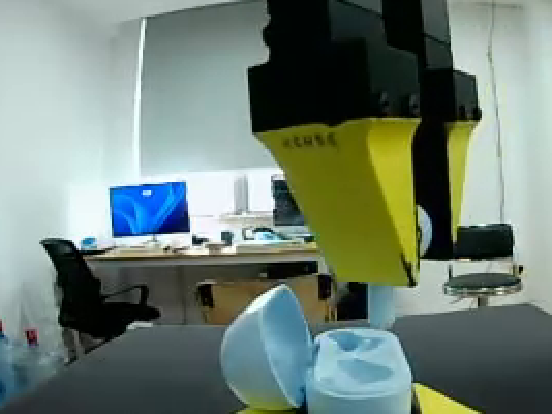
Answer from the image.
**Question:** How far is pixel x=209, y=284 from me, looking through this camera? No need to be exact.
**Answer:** 1.55 m or so.

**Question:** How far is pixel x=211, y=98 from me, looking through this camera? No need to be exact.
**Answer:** 3.07 m or so.

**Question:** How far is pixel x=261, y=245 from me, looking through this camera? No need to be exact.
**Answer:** 2.47 m or so.

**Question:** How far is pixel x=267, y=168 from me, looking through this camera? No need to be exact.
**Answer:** 2.98 m or so.

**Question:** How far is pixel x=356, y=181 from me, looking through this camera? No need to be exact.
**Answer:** 0.07 m or so.

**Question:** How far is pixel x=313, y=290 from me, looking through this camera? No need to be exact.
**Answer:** 1.51 m or so.

